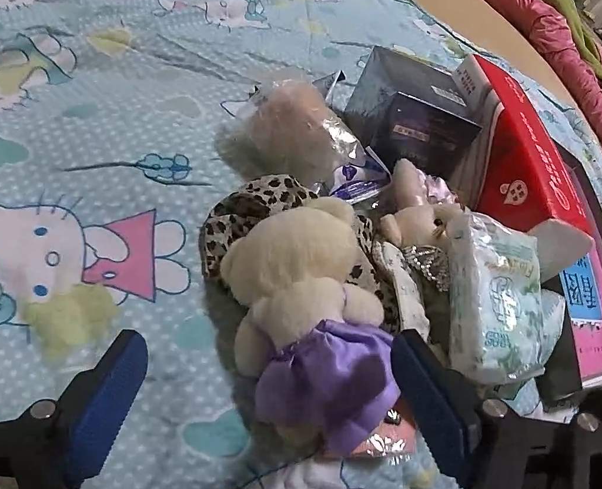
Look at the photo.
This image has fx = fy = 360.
### Guess how far the cartoon-cat sheet at [41, 91] is from the lens. Roughly is fine. Write numbers in words.
one hundred seventy-five millimetres

### i need the depth for the small tissue pack at [494, 297]
Roughly is fine. Write numbers in words.
one hundred fifty millimetres

### What's the distance from my viewpoint to the bagged plush at [288, 126]? Roughly is fine. Write numbers in words.
one hundred eighty-three millimetres

### Let me know the depth of the purple dress at [334, 379]. Roughly is fine. Write numbers in words.
one hundred twenty-one millimetres

### Depth to pixel [127, 39], please. Roughly is fine. Write numbers in words.
two hundred twenty-one millimetres

### distance camera the leopard-print plush at [253, 203]
Roughly is fine. Write numbers in words.
one hundred seventy-three millimetres

